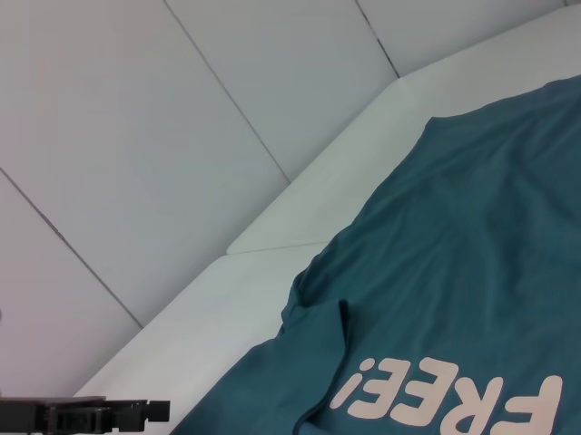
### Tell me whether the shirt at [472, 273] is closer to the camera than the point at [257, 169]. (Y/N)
Y

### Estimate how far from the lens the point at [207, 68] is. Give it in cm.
about 96.5 centimeters

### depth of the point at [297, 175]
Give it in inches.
about 42.7 inches

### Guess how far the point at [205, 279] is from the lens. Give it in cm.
about 88.0 centimeters

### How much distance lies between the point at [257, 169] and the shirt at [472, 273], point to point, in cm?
about 63.2 centimeters

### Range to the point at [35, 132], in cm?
about 81.1 centimeters

